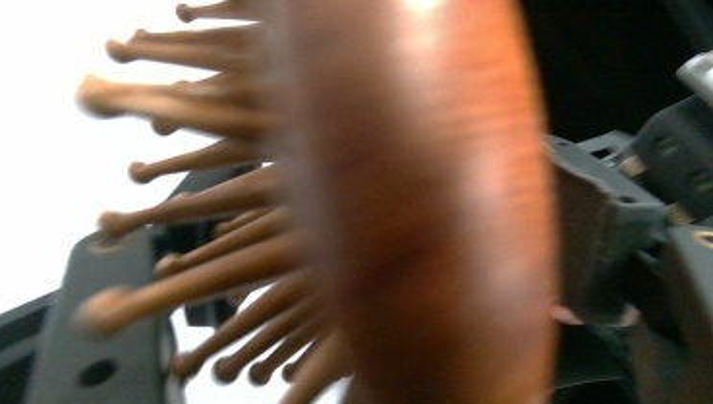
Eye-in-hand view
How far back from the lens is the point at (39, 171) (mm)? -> around 201 millimetres
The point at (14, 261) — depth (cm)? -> around 17.6 centimetres
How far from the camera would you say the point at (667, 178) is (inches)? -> around 6.9 inches
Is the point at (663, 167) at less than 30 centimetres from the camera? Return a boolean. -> true
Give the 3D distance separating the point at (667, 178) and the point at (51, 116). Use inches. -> around 11.6 inches
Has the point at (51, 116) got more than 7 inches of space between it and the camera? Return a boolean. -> true
